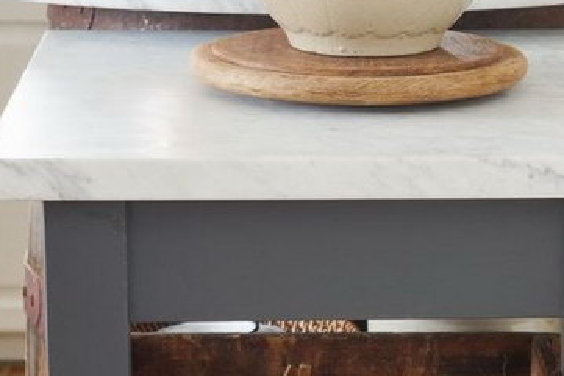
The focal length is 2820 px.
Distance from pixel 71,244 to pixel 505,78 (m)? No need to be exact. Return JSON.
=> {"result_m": 0.3}
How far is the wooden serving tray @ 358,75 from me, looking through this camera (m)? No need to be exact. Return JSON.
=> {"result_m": 2.0}
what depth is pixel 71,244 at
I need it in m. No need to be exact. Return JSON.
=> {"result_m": 1.9}
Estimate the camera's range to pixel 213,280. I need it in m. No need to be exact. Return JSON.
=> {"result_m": 1.9}
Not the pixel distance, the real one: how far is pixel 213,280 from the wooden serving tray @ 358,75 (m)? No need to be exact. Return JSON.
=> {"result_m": 0.2}
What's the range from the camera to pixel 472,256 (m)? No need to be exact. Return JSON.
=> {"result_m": 1.9}
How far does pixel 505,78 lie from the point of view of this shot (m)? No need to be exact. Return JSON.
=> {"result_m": 2.0}
